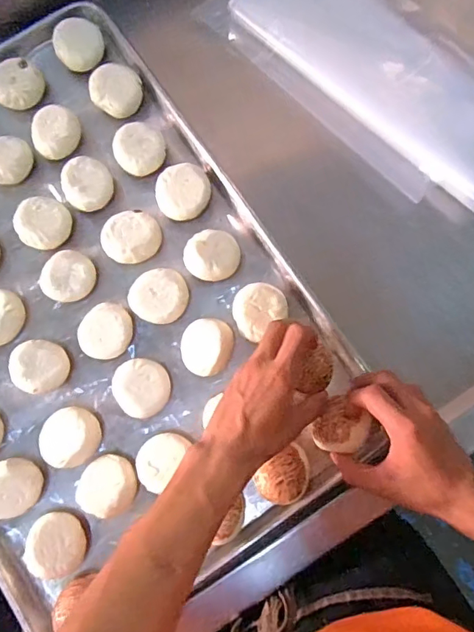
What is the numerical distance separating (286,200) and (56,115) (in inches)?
10.63

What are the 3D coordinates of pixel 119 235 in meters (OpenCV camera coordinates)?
(-0.123, -0.084, 0.505)

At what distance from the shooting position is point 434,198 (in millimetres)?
527

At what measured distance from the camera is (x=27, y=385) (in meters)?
0.482

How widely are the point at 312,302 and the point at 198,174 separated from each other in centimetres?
18.3

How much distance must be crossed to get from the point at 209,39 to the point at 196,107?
9.1 cm

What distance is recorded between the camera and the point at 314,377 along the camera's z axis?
0.451m

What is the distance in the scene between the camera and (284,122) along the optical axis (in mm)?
556

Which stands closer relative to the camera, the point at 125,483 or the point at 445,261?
the point at 125,483

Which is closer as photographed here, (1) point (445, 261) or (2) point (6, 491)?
(2) point (6, 491)

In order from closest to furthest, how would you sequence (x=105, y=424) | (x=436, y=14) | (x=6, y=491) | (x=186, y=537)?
(x=186, y=537), (x=6, y=491), (x=105, y=424), (x=436, y=14)

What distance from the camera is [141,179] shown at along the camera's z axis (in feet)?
1.810

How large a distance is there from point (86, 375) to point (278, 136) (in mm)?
343

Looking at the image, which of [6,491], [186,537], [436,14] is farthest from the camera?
[436,14]

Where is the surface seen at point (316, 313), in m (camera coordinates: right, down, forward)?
(0.081, -0.003, 0.495)

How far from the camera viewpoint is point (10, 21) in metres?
0.685

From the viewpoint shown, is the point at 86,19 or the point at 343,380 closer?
the point at 343,380

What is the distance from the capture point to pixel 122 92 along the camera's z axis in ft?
1.748

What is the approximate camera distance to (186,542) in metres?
0.341

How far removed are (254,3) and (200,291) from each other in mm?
345

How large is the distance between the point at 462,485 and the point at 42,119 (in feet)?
1.788

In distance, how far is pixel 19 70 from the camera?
0.545m

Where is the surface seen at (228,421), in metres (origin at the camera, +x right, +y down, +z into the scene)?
(-0.007, 0.087, 0.397)
